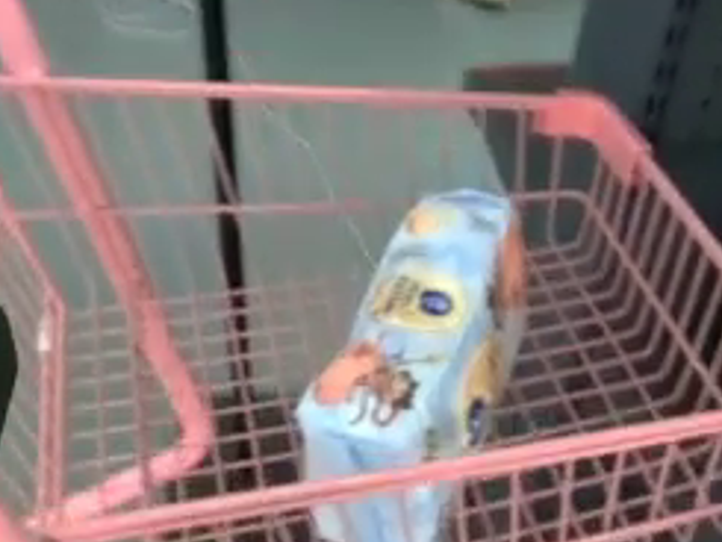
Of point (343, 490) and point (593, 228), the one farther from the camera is point (593, 228).
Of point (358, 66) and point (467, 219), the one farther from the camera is point (358, 66).
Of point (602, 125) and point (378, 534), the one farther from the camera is point (602, 125).
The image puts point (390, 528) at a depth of 20 in.
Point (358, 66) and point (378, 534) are 76 in apart.
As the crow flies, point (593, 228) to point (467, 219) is 9 in.
